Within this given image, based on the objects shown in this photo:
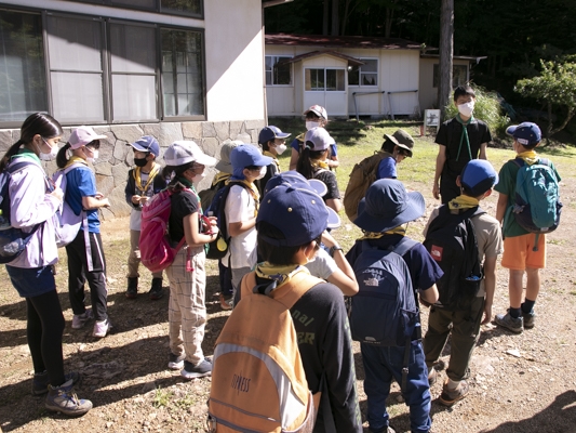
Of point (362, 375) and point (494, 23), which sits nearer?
point (362, 375)

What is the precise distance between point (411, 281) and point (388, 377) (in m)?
0.58

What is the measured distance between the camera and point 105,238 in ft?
23.4

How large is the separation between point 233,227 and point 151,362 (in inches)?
51.1

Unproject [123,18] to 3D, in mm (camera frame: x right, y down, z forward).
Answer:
(-2734, -3282, 8020)

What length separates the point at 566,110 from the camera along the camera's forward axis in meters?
22.1

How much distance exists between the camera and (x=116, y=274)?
18.9ft

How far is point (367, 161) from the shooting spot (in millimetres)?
4383

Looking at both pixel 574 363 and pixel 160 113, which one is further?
pixel 160 113

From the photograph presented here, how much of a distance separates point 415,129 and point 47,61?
51.0 ft

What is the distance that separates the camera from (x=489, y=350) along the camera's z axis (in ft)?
13.0

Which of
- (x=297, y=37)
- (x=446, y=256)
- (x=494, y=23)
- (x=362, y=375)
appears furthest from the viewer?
(x=494, y=23)

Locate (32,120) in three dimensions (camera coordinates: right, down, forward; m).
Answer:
(-1.56, -0.58, 2.93)

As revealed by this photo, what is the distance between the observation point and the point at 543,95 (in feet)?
66.8

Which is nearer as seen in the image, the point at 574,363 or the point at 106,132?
the point at 574,363

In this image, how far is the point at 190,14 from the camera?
29.1 feet

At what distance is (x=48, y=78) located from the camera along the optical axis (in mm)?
7358

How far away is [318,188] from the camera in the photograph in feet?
9.21

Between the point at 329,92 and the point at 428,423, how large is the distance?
66.2ft

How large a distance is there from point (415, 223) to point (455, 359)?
15.4 feet

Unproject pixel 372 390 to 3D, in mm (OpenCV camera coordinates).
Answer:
(463, 953, 2661)

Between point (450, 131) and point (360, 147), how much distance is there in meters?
11.6

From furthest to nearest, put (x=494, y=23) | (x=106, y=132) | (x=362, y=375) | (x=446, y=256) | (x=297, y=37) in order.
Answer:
(x=494, y=23) → (x=297, y=37) → (x=106, y=132) → (x=362, y=375) → (x=446, y=256)
